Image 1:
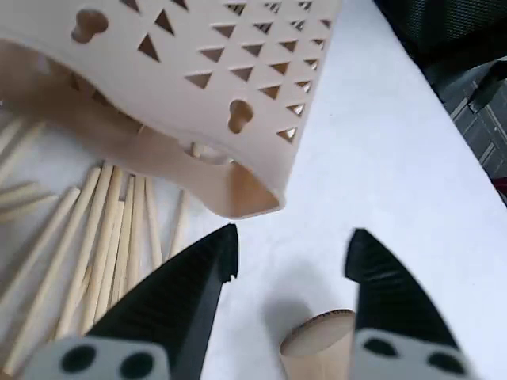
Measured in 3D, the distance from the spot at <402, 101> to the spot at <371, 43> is 5.5 cm.
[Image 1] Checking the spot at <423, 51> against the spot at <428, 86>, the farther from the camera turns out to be the spot at <423, 51>.
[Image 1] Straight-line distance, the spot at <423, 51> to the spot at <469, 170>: 17.2 cm.
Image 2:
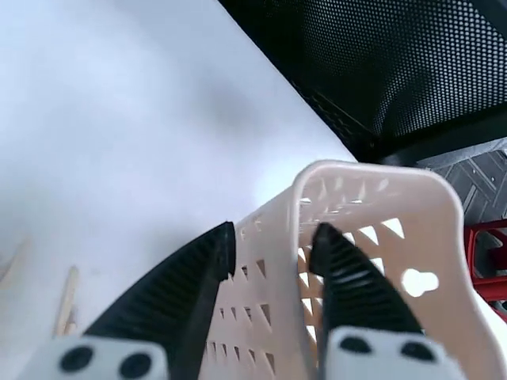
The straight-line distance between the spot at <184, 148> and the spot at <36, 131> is 9.7 cm.
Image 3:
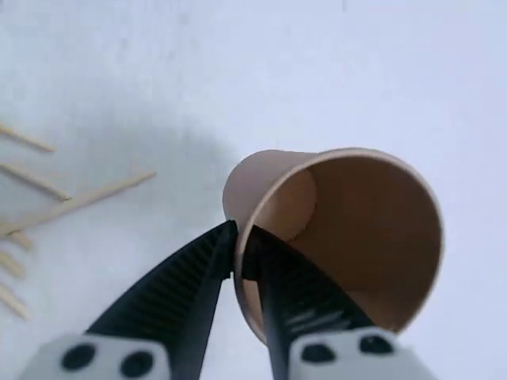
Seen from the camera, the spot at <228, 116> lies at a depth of 24.5 cm.
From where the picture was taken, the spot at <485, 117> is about 31.0 cm away.
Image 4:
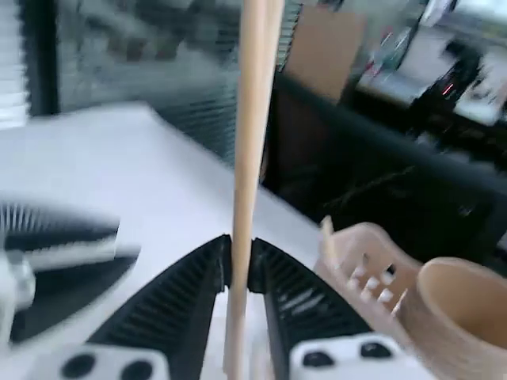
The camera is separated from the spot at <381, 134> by 49.4 cm.
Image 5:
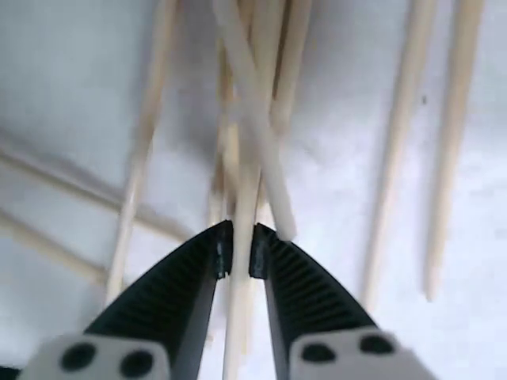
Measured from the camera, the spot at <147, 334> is 8.2 cm away.
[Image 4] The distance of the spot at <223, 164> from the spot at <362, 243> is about 38.4 cm.
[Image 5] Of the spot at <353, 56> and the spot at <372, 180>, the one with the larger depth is the spot at <372, 180>.
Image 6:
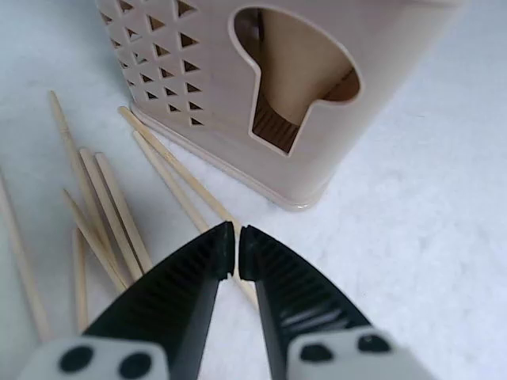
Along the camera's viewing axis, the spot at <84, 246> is 20.2 cm out.
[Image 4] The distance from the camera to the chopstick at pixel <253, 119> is 10.8 cm.
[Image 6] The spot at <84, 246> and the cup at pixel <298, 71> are 15.3 cm apart.
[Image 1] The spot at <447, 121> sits 32.9 cm from the camera.
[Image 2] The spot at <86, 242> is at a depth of 22.5 cm.
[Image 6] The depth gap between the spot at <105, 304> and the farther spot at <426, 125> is 7.0 cm.
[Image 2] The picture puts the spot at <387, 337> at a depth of 8.0 cm.
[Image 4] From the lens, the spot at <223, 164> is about 65.9 cm away.
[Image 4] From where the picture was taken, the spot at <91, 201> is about 48.9 cm away.
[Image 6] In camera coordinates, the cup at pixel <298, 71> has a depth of 13.2 cm.
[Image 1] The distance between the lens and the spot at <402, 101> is 30.9 cm.
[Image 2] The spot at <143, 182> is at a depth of 25.3 cm.
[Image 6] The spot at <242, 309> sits 19.8 cm from the camera.
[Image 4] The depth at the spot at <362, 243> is 32.4 cm.
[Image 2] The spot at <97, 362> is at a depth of 7.1 cm.
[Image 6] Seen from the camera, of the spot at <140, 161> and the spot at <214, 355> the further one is the spot at <140, 161>.
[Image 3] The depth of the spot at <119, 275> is 21.8 cm.
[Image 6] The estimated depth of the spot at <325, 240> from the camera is 21.9 cm.
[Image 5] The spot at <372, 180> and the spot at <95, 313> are 14.0 cm apart.
